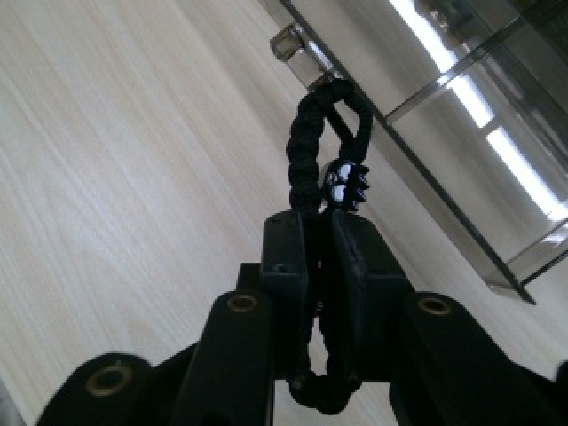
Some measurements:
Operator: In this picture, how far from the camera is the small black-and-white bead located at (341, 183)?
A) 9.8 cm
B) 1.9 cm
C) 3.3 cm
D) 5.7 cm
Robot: A)
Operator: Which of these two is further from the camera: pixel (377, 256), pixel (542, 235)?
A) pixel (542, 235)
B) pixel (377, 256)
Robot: A)
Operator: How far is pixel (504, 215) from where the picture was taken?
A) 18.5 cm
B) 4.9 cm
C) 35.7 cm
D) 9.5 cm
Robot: A)
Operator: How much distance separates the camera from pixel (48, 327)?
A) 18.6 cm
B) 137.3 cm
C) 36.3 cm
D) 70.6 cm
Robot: A)
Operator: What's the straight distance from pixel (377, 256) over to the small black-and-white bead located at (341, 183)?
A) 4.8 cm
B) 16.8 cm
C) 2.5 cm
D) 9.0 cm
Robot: C)
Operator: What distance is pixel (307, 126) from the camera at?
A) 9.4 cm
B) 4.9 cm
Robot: A)
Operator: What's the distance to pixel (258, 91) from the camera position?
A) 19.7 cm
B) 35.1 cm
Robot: A)
